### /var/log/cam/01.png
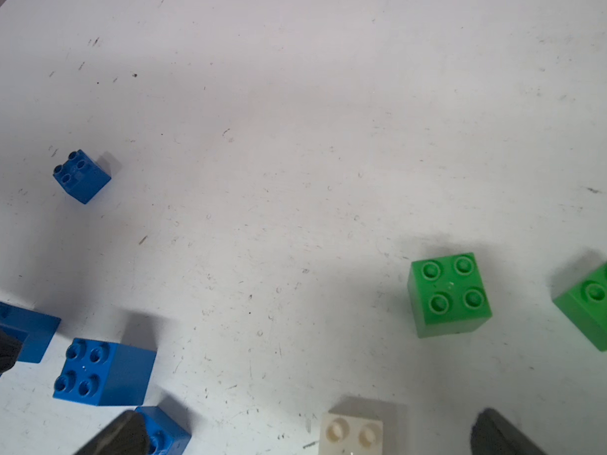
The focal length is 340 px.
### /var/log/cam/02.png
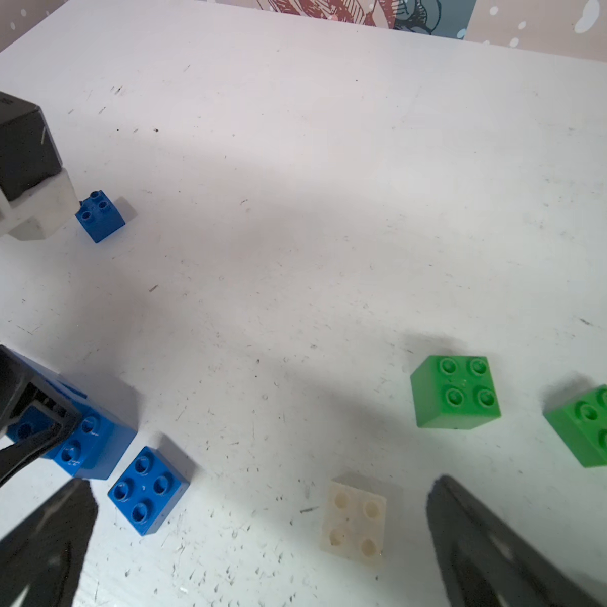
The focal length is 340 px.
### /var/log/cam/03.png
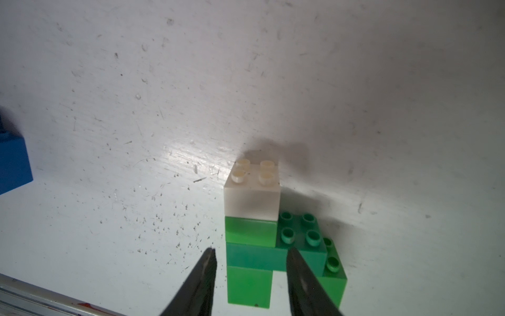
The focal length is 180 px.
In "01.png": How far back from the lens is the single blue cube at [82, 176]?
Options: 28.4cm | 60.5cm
28.4cm

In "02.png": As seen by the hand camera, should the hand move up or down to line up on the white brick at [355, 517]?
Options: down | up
down

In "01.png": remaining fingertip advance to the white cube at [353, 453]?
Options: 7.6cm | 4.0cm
4.0cm

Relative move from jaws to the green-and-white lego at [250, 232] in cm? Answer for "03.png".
Left 0.1cm, up 0.1cm, forward 1.5cm.

